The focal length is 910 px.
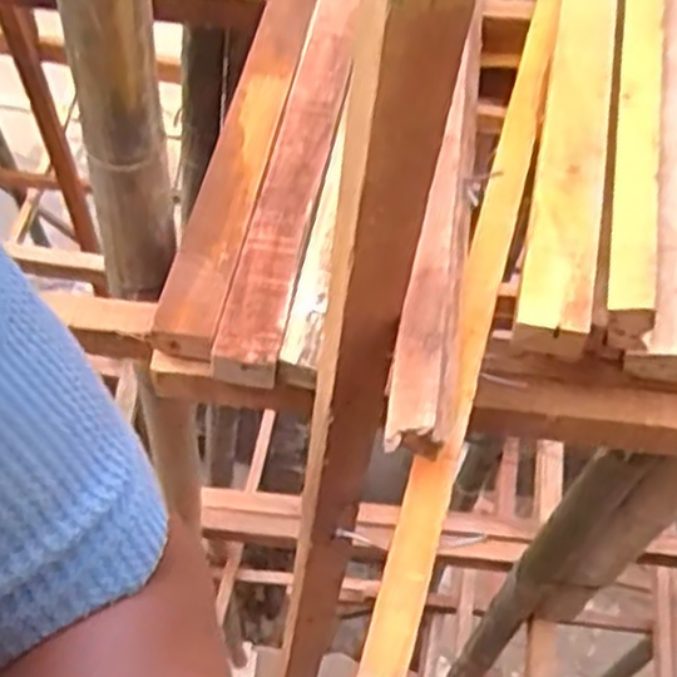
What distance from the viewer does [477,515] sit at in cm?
163.1

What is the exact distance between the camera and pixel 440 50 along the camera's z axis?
53.7 cm

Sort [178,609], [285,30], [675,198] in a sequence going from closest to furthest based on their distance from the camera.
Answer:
[178,609] < [675,198] < [285,30]

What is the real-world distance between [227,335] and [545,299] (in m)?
0.28

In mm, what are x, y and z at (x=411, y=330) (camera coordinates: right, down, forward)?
(57, -6, 711)

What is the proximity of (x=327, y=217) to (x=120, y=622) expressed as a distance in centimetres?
66.1

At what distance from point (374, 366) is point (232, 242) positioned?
214 millimetres

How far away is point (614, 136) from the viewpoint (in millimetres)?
892

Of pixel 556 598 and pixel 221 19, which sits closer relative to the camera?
pixel 221 19

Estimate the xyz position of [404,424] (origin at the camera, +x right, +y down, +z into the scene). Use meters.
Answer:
(0.046, 0.061, 0.643)

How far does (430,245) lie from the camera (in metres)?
0.78

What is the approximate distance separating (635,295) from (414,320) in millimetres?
203

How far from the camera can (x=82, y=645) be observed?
26.6 centimetres

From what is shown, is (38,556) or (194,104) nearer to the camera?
(38,556)

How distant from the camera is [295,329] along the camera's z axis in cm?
83.4

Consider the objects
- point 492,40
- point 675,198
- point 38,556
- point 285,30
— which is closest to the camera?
point 38,556

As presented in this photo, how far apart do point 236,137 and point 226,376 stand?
29.3 cm

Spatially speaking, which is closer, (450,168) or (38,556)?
(38,556)

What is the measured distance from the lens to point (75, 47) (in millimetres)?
759

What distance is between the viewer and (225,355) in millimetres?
819

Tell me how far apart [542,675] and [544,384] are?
921mm

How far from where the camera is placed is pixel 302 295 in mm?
866

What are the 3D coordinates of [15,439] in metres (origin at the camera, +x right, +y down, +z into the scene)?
(-0.089, 0.028, 0.249)
